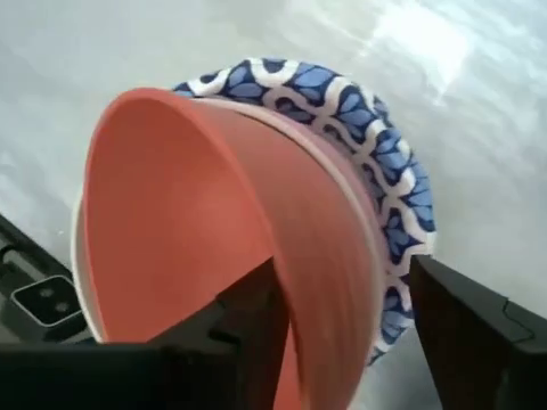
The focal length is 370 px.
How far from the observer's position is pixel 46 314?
1.013 ft

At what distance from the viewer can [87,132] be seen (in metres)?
0.33

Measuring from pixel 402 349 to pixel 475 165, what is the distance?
14.2cm

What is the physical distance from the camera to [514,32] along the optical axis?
8.06 inches

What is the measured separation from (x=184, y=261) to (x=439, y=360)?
0.12 meters

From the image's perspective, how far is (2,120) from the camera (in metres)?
0.35

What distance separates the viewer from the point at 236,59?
271 mm

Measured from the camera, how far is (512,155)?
0.21 meters

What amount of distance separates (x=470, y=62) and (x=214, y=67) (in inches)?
6.97

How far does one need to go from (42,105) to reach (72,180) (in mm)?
69

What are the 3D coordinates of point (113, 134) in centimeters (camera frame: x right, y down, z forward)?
(-5.7, -2.5, 13.8)

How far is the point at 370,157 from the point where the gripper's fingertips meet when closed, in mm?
94

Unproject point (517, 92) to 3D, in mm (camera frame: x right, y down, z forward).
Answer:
(150, -69, 209)

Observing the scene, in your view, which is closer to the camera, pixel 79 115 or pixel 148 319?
pixel 148 319

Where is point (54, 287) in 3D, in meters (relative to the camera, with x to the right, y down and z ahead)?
(-0.185, 0.070, 0.333)

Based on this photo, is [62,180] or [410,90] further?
[62,180]

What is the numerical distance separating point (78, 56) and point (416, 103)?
27.4cm

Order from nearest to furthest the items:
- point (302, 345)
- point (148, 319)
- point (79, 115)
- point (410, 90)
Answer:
point (302, 345) → point (148, 319) → point (410, 90) → point (79, 115)

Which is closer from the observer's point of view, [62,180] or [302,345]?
[302,345]

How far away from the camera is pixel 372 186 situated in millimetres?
199

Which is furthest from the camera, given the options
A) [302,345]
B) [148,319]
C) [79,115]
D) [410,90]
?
[79,115]

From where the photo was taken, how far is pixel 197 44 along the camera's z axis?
28.0 cm

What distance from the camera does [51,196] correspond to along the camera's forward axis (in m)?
0.35

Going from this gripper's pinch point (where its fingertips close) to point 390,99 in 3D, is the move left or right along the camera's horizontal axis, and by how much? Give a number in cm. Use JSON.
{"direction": "right", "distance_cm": 5.4}

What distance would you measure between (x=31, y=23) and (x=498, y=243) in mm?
406

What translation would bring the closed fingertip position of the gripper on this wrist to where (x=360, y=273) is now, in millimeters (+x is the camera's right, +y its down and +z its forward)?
(5, 3, 9)

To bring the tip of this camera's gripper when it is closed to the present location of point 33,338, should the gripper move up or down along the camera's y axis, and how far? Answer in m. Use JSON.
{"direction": "down", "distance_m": 0.084}
